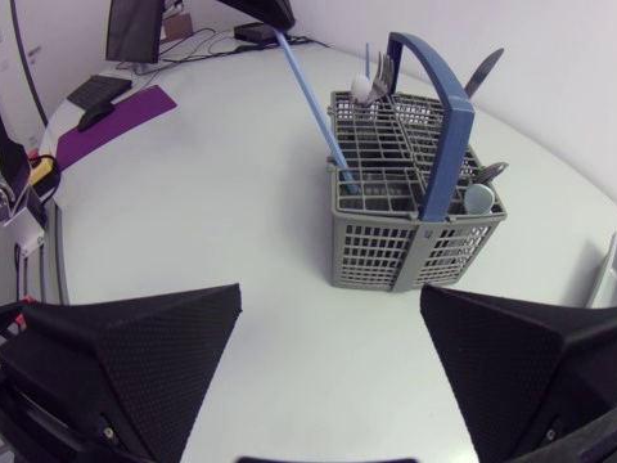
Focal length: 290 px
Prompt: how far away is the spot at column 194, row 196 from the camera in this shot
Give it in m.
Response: 0.400

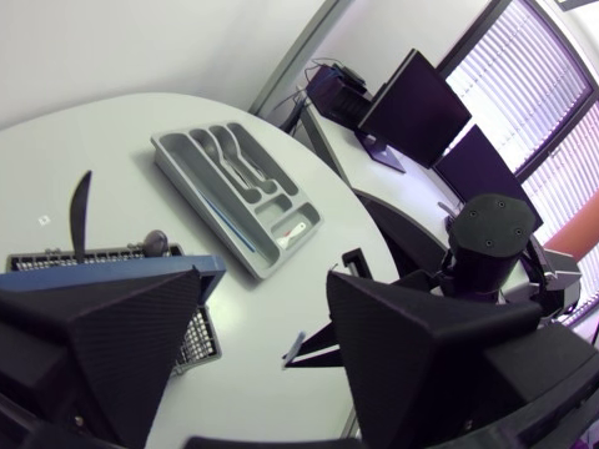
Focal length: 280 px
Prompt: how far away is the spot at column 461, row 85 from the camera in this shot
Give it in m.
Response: 1.849

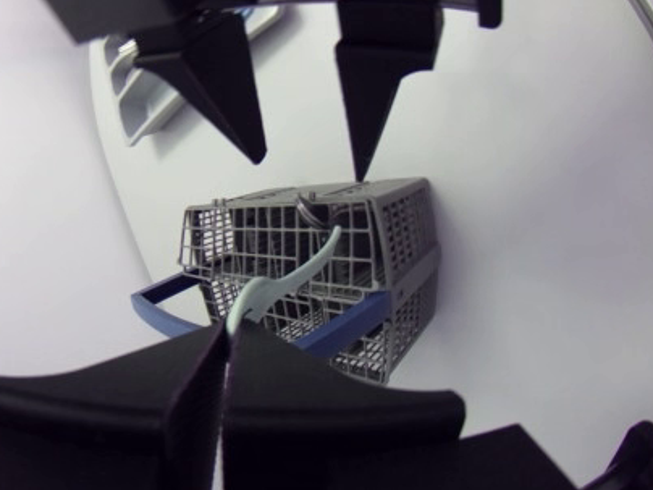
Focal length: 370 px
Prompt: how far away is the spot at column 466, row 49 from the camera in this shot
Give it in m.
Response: 0.271

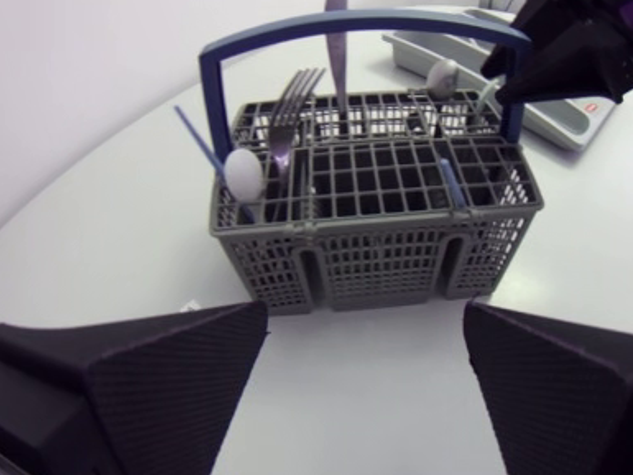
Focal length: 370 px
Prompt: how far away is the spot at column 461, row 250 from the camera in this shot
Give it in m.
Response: 0.245

